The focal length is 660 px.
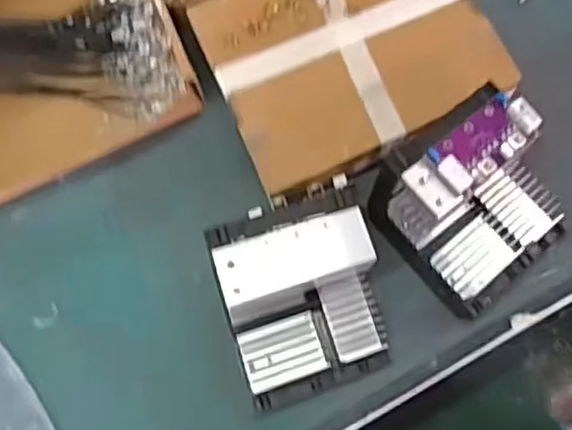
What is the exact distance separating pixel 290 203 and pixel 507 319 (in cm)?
18.8

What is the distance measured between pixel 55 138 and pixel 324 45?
0.773 feet

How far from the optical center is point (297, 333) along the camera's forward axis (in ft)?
1.612

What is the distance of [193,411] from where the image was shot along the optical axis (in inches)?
19.93

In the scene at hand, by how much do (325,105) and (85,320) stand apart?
0.248 metres

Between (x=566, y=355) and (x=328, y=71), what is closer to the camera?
(x=328, y=71)

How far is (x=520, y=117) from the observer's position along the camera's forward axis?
426 mm

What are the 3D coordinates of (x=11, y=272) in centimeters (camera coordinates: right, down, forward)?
(-21.2, 4.3, 55.3)

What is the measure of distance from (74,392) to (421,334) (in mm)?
263

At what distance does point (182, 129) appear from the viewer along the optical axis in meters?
0.559

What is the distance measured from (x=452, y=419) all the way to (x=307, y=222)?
90.3 centimetres

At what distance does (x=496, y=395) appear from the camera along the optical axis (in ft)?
3.939

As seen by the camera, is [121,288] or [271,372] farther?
[121,288]

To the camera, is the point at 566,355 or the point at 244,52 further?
the point at 566,355

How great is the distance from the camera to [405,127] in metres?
0.480

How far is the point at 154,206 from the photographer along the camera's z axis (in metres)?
0.550

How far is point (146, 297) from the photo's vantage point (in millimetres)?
536

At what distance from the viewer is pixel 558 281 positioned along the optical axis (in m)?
0.500

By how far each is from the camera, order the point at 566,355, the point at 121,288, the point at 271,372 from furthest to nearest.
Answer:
the point at 566,355, the point at 121,288, the point at 271,372

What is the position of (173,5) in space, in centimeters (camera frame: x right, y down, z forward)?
(-8.8, -16.7, 53.1)

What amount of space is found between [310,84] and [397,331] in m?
0.199

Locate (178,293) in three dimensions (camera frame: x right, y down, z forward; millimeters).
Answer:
(-80, 60, 530)

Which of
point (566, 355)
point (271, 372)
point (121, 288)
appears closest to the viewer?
point (271, 372)
